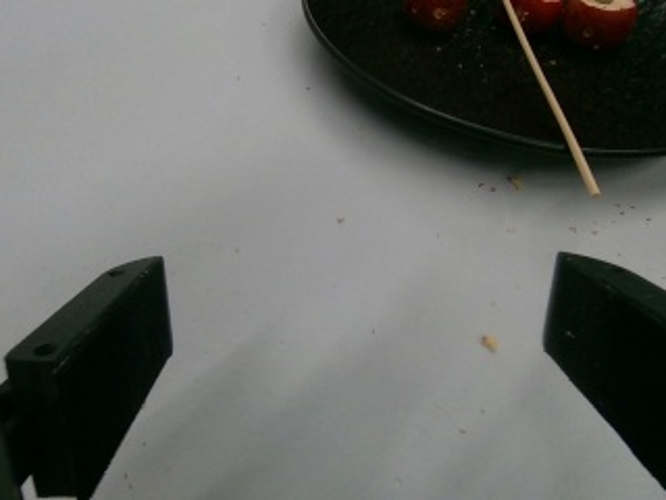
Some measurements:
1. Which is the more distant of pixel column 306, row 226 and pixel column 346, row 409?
Of the two, pixel column 306, row 226 and pixel column 346, row 409, the farther is pixel column 306, row 226.
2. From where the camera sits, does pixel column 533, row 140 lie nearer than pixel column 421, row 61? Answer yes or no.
yes
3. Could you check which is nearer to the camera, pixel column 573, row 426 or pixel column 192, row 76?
Looking at pixel column 573, row 426 and pixel column 192, row 76, what sits nearer the lens is pixel column 573, row 426.
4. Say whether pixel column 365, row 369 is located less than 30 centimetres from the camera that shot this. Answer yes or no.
yes
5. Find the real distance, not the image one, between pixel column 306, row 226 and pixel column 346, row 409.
From pixel column 306, row 226 to pixel column 346, row 409 it is 6.3 centimetres.
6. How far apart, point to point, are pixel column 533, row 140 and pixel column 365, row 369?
Pixel column 365, row 369 lies at a distance from pixel column 533, row 140 of about 9.6 centimetres.
